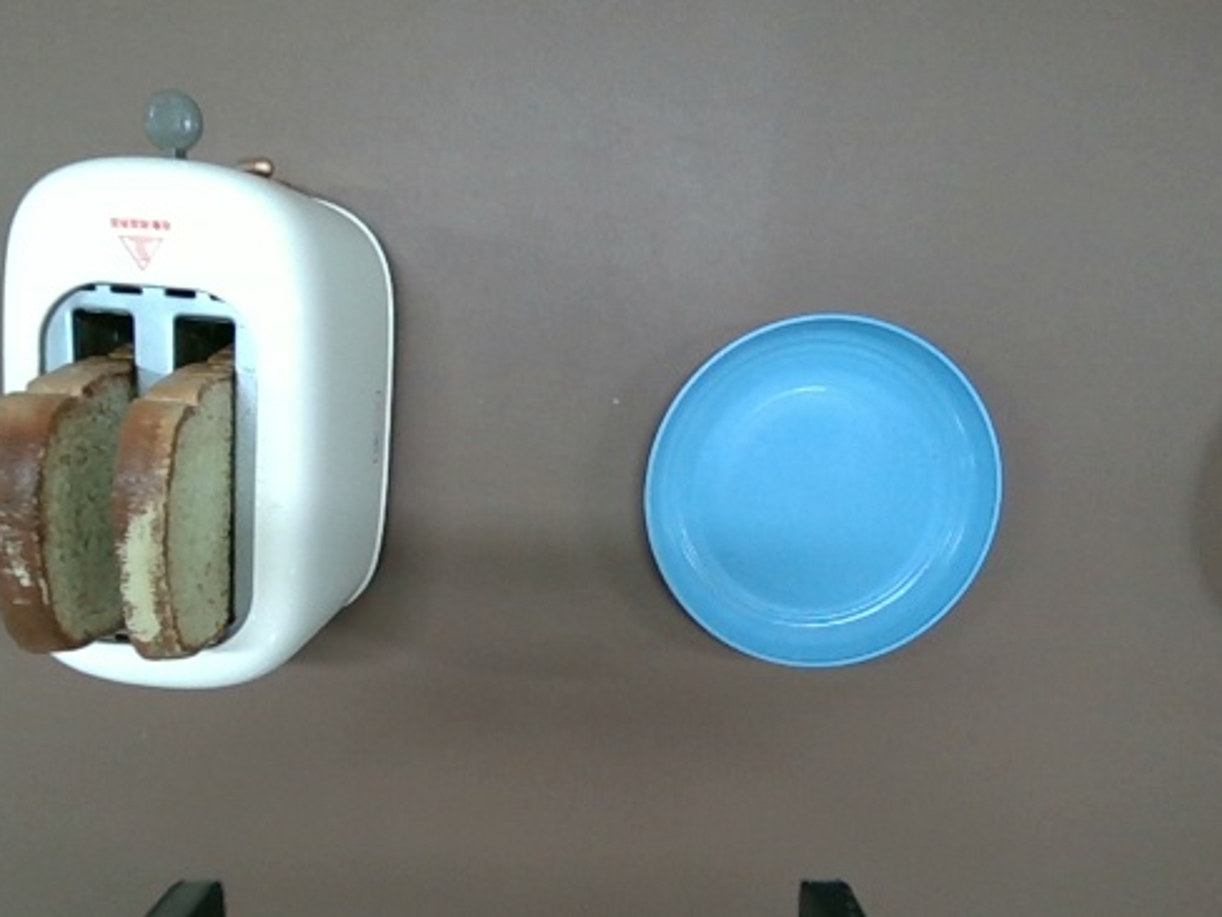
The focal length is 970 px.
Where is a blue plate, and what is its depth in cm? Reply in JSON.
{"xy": [827, 467], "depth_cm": 55.5}
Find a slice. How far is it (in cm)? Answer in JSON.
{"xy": [53, 429], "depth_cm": 34.0}
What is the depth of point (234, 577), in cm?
41.2
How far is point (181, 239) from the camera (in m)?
0.382
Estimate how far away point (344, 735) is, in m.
0.595
